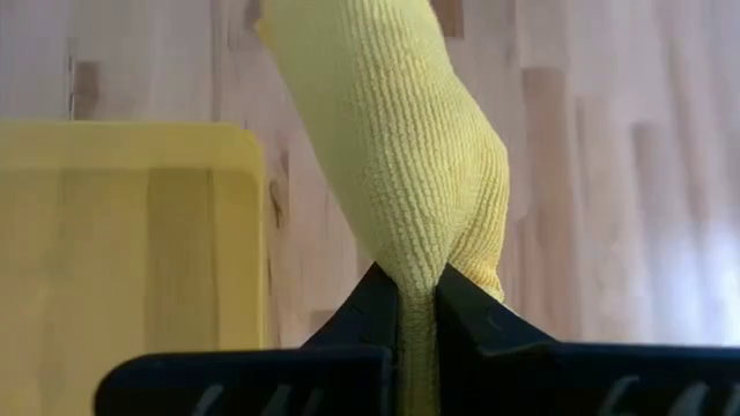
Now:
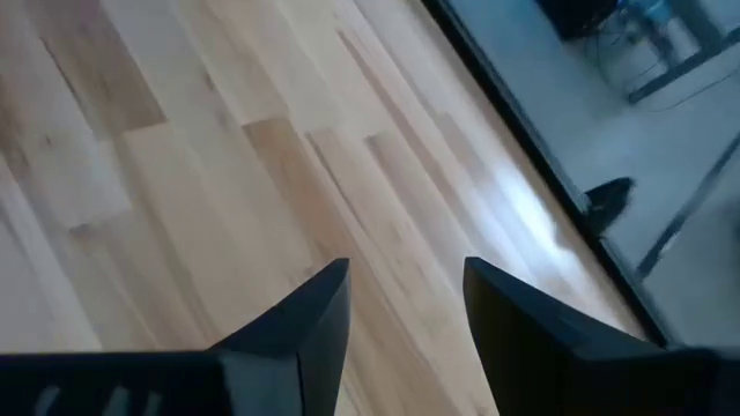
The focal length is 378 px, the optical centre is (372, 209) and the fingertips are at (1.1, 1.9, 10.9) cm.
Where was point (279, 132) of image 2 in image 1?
[551, 85]
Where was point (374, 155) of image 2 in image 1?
[633, 144]
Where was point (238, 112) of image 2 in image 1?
[524, 53]
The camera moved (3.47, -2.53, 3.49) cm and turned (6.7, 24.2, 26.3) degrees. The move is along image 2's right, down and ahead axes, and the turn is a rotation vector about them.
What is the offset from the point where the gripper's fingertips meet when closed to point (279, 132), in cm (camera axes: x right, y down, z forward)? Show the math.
Match in image 1: (551, 85)
Lens distortion: small
With the camera's turn undone = (551, 85) rotated by (-6.7, -24.2, -26.3) degrees = (327, 113)
Shift in x = 327 − 279 = 48 px
Pixels from centre = 327 − 372 = -45 px
Depth = (focal length × move right − pixels from centre × move ahead) / shift = (378 × 3.47 − (-45) × 3.49) / 48 = (1311.66 − (-157.05)) / 48 = 1468.71 / 48 = 30.6 cm
Right of the camera = (x − centre x) × depth / focal length = (279 − 372) × 30.6 / 378 = -7.5 cm
Down from the camera = (y − centre y) × depth / focal length = (132 − 209) × 30.6 / 378 = -6.2 cm
From the fingertips = (right, down, depth) − fingertips = (-7.5, -6.2, 30.6) − (1.1, 1.9, 10.9) = (-8.6, -8.1, 19.7) cm
Would the fingertips close on that exact spot? no
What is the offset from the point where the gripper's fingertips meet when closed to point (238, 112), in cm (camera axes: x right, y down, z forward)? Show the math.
Match in image 1: (524, 53)
Lens distortion: small
With the camera's turn undone = (524, 53) rotated by (-6.7, -24.2, -26.3) degrees = (292, 95)
Shift in x = 292 − 238 = 54 px
Pixels from centre = 292 − 372 = -80 px
Depth = (focal length × move right − pixels from centre × move ahead) / shift = (378 × 3.47 − (-80) × 3.49) / 54 = (1311.66 − (-279.2)) / 54 = 1590.86 / 54 = 29.5 cm
Right of the camera = (x − centre x) × depth / focal length = (238 − 372) × 29.5 / 378 = -10.5 cm
Down from the camera = (y − centre y) × depth / focal length = (112 − 209) × 29.5 / 378 = -7.6 cm
From the fingertips = (right, down, depth) − fingertips = (-10.5, -7.6, 29.5) − (1.1, 1.9, 10.9) = (-11.6, -9.5, 18.6) cm
Would the fingertips close on that exact spot? no
